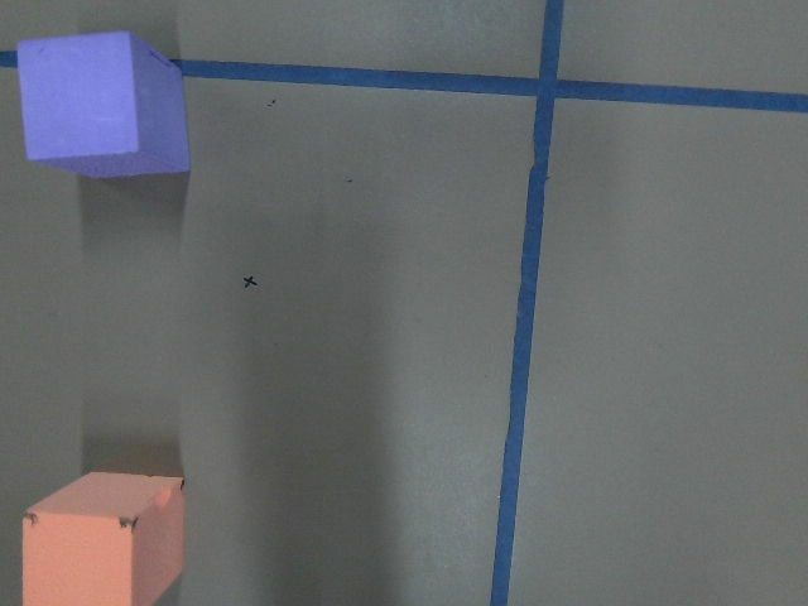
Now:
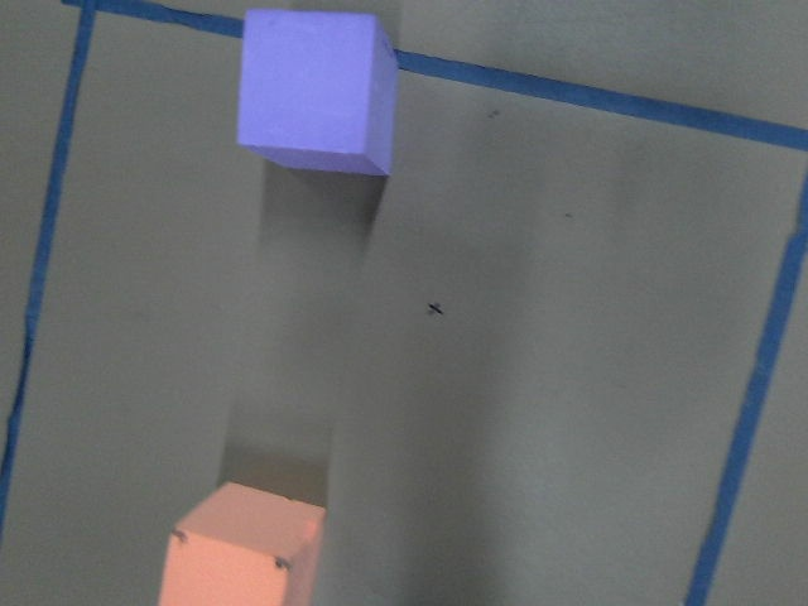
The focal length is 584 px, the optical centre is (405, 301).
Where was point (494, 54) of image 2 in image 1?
[262, 52]
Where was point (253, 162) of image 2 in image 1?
[67, 179]
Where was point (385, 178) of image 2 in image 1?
[188, 174]
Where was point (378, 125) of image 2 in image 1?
[158, 125]
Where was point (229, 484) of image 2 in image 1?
[90, 473]
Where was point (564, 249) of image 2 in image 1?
[351, 210]
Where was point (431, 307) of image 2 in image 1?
[245, 280]
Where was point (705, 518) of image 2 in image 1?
[507, 421]
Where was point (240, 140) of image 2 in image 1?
[30, 156]
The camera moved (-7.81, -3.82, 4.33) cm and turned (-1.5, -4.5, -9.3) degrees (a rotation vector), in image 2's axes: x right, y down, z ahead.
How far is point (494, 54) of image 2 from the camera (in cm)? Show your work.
Match in image 1: (262, 52)
Lens distortion: small
Without the rotation = (262, 52) rotated by (1.5, 4.5, 9.3) degrees = (351, 21)
Parallax in x = 351 - 494 = -143 px
Pixels from centre = 351 - 405 = -54 px
Depth = (focal length × move right - pixels from centre × move ahead) / parallax = (584 × (-7.81) - (-54) × 4.33) / (-143) = (-4561.04 - (-233.82)) / (-143) = -4327.22 / (-143) = 30.3 cm
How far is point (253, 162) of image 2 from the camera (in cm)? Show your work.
Match in image 1: (67, 179)
Lens distortion: small
Without the rotation = (67, 179) rotated by (1.5, 4.5, 9.3) degrees = (148, 120)
Parallax in x = 148 - 253 = -105 px
Pixels from centre = 148 - 405 = -257 px
Depth = (focal length × move right - pixels from centre × move ahead) / parallax = (584 × (-7.81) - (-257) × 4.33) / (-105) = (-4561.04 - (-1112.81)) / (-105) = -3448.23 / (-105) = 32.8 cm
